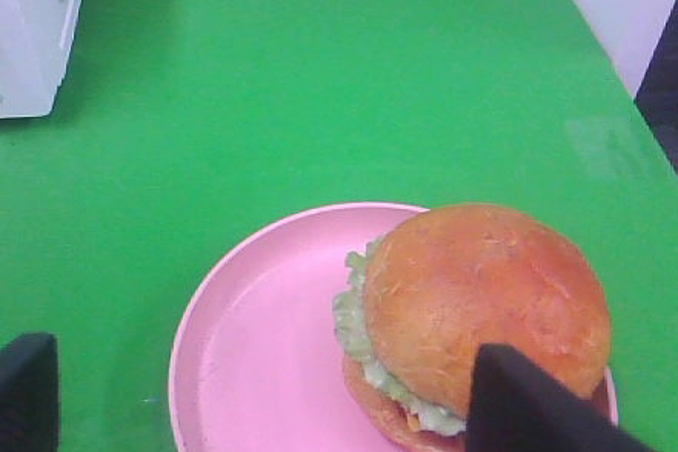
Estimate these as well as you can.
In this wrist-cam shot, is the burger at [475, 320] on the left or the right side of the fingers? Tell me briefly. Right.
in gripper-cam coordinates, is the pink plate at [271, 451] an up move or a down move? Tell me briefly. Direction: down.
